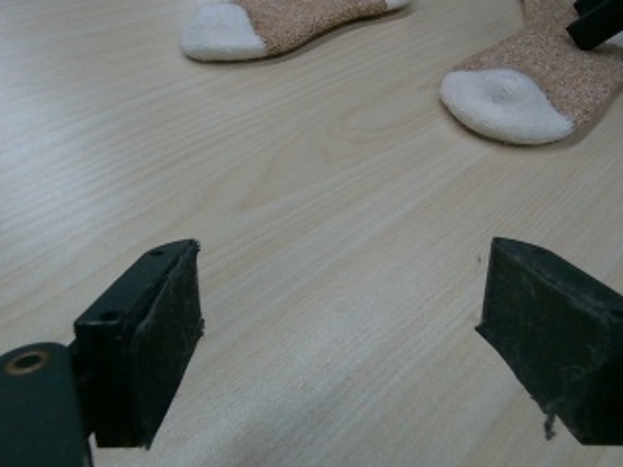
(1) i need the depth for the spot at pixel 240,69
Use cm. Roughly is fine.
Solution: 30cm or so.
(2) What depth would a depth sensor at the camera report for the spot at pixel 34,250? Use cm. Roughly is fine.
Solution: Roughly 18cm from the viewpoint.
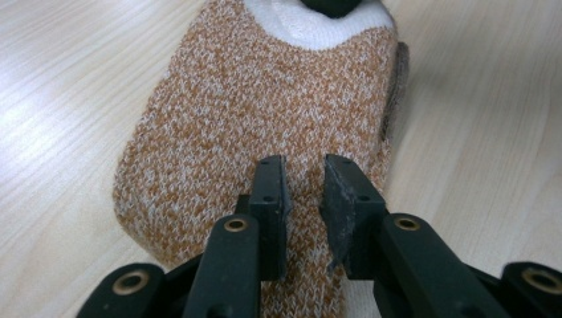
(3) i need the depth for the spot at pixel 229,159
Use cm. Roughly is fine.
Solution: 12cm or so.
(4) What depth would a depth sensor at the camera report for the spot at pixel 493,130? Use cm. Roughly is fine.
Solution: Roughly 17cm from the viewpoint.
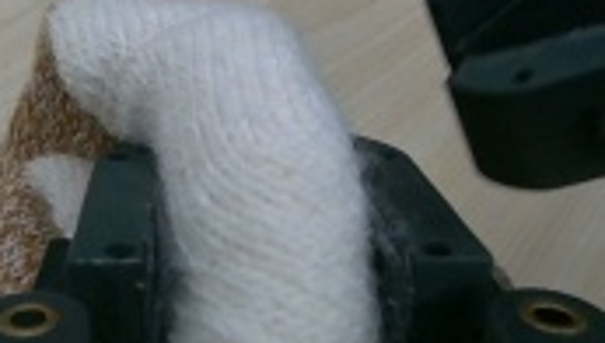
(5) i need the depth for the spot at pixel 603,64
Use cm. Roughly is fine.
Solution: 12cm or so.
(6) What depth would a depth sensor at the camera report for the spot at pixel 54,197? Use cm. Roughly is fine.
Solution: Roughly 11cm from the viewpoint.
